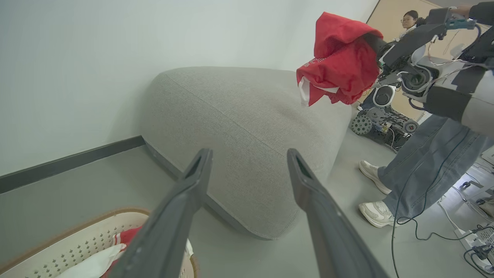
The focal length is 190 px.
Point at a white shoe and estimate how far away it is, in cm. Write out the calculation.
Location: (376, 212)
Edge pixels: (375, 202), (378, 227)
Size in the image = √((378 - 375)² + (227 - 202)²) = 25 px
True size ≈ 10.9 cm
Distance = focal length · true size / size in the image = 190 · 10.9 / 25 = 82.8 cm
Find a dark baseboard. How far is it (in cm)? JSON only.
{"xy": [100, 151], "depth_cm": 56.8}
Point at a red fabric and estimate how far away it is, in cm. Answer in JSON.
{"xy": [342, 68], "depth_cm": 35.9}
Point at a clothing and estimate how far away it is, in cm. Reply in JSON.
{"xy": [417, 153], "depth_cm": 79.7}
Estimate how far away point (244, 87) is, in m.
0.55
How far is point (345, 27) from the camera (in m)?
0.33
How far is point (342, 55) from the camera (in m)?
0.36
